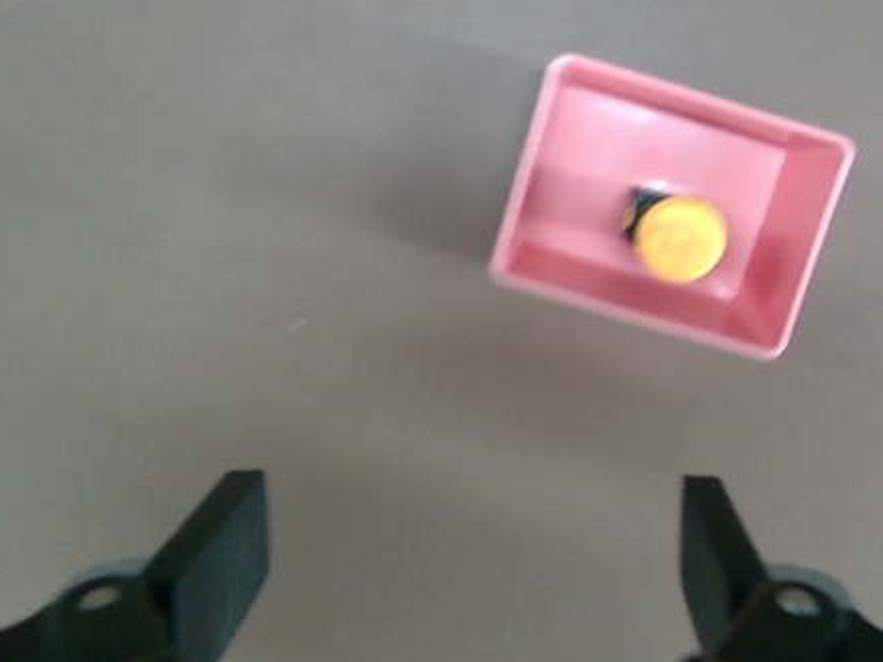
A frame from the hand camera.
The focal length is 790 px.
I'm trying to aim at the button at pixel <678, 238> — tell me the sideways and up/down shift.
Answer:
3.0 inches to the right, 1.1 inches up.
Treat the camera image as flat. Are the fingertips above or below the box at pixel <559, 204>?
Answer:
Below.
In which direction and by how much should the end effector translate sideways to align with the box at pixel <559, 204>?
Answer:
1.1 inches to the right.
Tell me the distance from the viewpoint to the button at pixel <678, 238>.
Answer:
13.7 inches.
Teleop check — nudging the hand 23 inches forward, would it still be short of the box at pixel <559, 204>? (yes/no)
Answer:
No.
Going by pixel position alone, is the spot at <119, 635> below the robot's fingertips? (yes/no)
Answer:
Yes.
